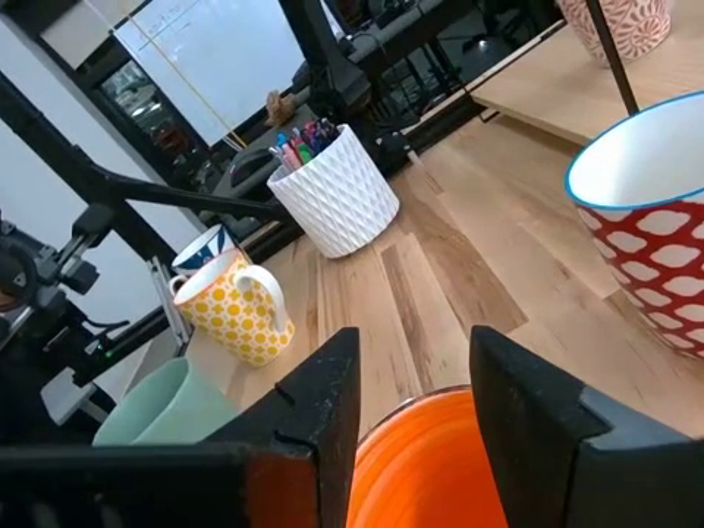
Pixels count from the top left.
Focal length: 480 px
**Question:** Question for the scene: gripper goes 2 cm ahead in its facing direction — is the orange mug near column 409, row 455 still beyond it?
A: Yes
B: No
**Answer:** A: Yes

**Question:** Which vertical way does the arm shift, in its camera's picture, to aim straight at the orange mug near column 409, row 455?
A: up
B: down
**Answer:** B: down

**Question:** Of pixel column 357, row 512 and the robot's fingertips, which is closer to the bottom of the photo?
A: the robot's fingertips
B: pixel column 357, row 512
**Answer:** B: pixel column 357, row 512

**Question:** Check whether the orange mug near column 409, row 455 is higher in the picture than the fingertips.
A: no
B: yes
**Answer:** A: no

